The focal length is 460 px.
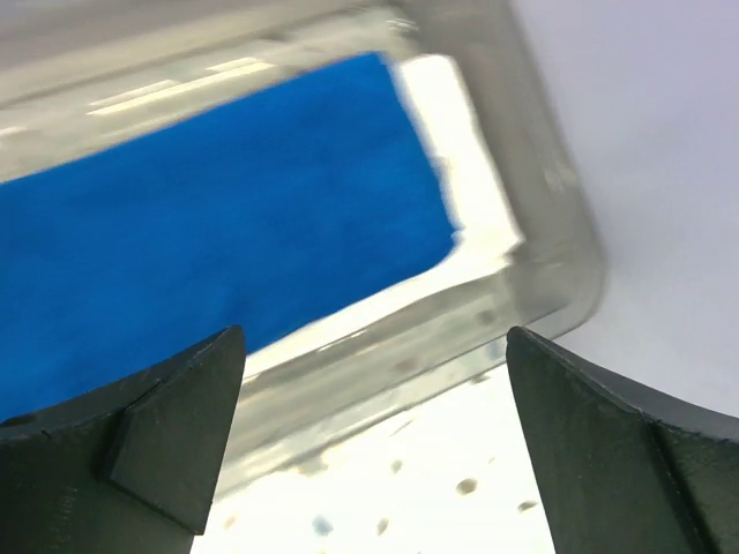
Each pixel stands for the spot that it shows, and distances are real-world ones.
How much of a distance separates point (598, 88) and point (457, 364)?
23.0 centimetres

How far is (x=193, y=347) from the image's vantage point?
0.405ft

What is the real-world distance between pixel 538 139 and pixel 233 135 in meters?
0.218

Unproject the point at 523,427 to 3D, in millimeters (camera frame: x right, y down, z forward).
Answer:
(43, 42, 133)

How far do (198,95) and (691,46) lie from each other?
1.076 feet

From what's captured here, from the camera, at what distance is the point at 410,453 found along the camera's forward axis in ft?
1.236

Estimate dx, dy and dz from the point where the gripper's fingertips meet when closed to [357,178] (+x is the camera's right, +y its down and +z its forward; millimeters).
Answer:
(-13, -90, 162)

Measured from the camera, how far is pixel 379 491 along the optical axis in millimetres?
370

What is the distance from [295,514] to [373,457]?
75mm

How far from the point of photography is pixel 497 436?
15.44 inches

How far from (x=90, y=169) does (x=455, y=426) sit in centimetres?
32.7

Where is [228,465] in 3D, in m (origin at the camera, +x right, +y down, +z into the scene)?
(-0.116, 0.140, 0.349)

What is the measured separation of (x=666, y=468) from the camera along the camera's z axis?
0.067 m

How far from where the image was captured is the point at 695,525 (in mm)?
64

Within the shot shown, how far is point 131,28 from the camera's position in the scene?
0.303m

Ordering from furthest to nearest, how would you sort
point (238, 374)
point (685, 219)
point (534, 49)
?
point (534, 49) > point (685, 219) > point (238, 374)

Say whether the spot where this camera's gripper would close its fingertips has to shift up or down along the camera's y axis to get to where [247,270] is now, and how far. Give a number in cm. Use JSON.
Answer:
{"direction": "up", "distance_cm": 2.7}

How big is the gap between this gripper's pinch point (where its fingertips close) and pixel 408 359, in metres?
0.237

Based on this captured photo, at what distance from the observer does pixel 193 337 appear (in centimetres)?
28.3

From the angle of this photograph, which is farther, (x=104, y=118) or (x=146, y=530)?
(x=104, y=118)

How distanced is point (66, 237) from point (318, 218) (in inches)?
5.89

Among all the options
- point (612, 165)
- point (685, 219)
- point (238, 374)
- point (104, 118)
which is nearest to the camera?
point (238, 374)

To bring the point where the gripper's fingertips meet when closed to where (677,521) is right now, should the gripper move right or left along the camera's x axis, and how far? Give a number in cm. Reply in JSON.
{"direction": "right", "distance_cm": 4.5}

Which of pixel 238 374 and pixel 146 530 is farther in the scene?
pixel 238 374

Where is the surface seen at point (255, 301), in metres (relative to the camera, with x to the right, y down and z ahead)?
(-0.080, 0.011, 0.296)

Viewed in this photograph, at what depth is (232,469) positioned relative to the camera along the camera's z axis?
349mm

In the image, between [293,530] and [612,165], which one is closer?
[612,165]
